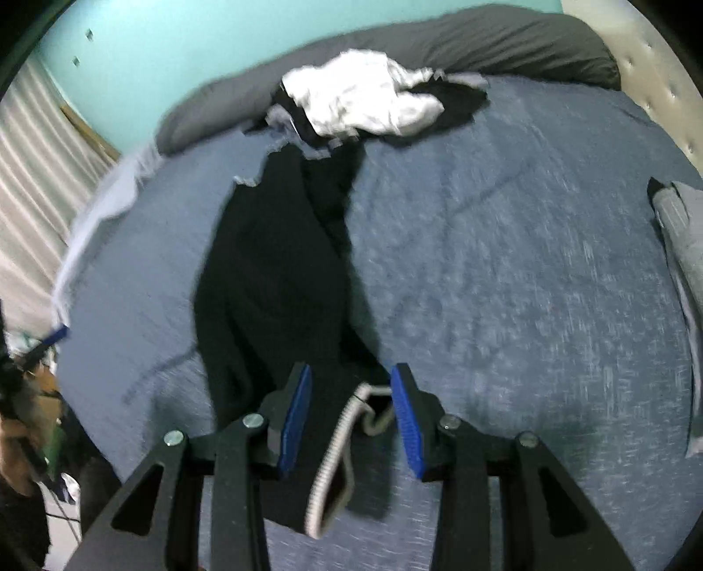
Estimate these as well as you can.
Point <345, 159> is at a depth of 41.9 centimeters.
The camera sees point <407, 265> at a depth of 31.1 centimeters.
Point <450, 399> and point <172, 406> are 38.7 centimeters apart.
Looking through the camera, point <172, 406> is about 32.3 centimeters away.
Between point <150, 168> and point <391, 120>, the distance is 133.6 centimeters.
